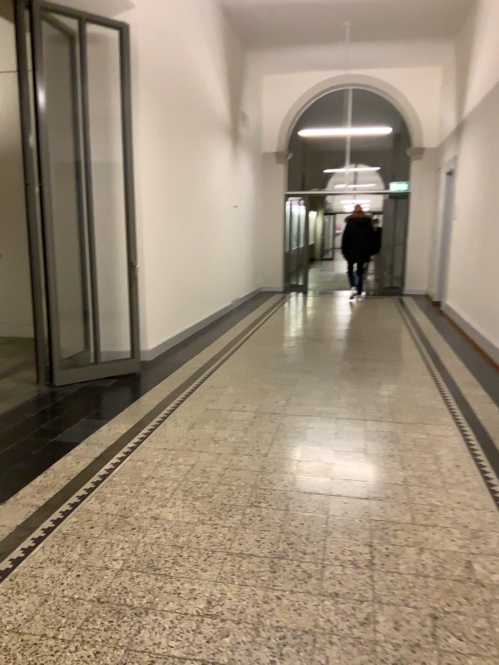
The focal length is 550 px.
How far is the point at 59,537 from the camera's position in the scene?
2455 millimetres

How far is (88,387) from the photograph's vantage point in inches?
187

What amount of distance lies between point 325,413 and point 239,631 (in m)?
2.34

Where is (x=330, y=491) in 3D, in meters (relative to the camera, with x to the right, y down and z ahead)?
(0.43, 0.87, 2.90)

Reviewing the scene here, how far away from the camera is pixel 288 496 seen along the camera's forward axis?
285 centimetres

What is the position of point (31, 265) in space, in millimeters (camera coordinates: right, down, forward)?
(-1813, -503, 4617)

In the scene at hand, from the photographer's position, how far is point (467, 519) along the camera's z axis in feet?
8.59

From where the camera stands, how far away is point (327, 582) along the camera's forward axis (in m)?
2.16

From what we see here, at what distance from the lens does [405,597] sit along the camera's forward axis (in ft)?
6.79

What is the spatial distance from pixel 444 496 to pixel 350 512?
1.76 feet

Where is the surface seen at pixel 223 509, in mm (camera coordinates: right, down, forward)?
(-123, 905, 2719)

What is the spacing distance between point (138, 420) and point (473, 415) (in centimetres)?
244

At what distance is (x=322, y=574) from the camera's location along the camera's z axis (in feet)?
7.24

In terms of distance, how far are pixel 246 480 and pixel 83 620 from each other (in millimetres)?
1242

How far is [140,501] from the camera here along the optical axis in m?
2.79

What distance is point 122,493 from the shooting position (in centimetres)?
287

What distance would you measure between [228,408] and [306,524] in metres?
1.74

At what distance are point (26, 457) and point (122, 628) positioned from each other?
5.45 feet
